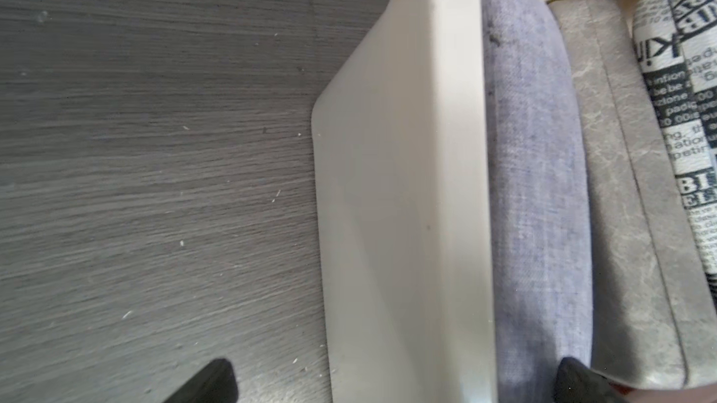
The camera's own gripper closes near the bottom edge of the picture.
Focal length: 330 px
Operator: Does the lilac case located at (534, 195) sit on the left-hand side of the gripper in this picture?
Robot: no
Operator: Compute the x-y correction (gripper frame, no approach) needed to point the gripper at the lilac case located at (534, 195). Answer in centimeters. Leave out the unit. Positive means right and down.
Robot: [4.4, -4.3]
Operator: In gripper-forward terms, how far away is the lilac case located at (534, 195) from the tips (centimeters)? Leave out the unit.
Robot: 2.6
